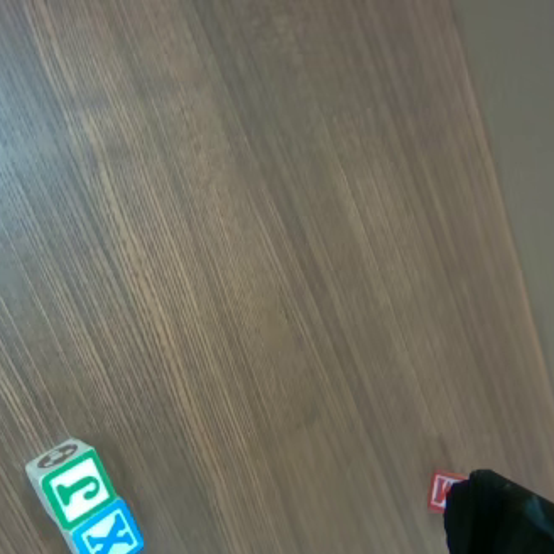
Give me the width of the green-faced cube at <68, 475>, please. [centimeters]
3.2 cm
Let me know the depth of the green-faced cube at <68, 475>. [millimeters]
258 mm
